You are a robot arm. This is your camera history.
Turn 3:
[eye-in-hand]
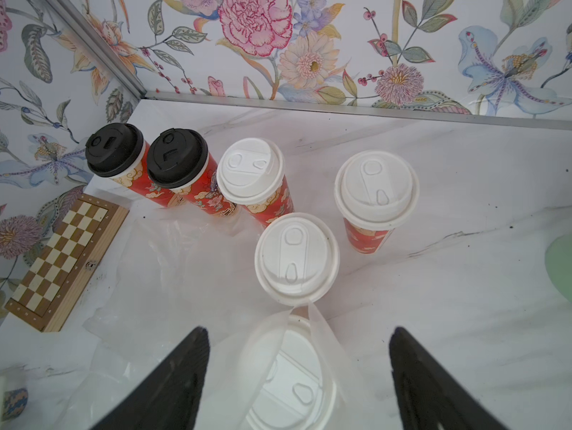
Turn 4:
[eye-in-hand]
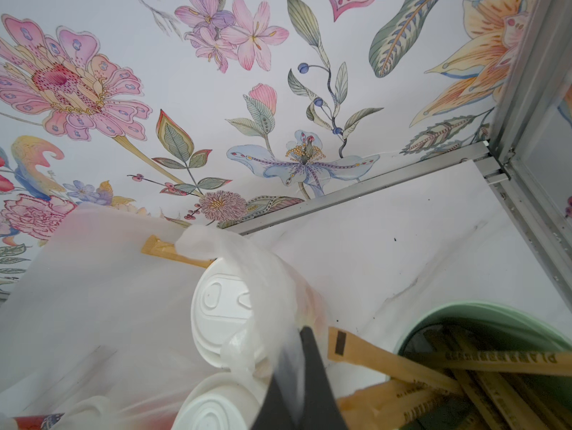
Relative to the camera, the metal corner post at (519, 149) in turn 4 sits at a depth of 0.311 m.
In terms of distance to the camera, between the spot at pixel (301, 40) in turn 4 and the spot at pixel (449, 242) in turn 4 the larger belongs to the spot at pixel (449, 242) in turn 4.
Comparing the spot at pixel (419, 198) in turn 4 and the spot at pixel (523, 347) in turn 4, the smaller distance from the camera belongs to the spot at pixel (523, 347) in turn 4.
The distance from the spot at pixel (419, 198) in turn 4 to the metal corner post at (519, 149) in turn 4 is 0.144 m.
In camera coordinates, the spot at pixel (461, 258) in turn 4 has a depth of 0.284 m.
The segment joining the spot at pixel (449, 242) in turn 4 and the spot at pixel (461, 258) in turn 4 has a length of 0.021 m.
